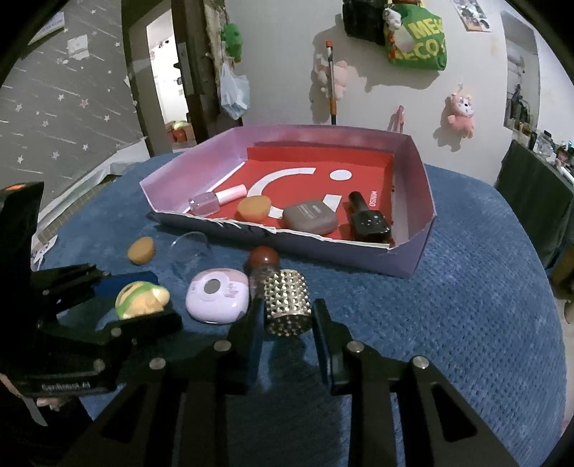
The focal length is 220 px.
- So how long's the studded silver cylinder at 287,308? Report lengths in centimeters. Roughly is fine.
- Looks like 4 centimeters.
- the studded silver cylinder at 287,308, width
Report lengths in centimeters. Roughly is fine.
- Maybe 2 centimeters.
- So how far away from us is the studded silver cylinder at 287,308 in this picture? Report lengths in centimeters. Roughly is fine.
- Around 11 centimeters.
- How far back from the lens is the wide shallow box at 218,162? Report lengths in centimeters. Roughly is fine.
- Estimated at 36 centimeters.
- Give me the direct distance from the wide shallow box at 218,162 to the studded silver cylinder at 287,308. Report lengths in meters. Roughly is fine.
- Close to 0.33 meters.
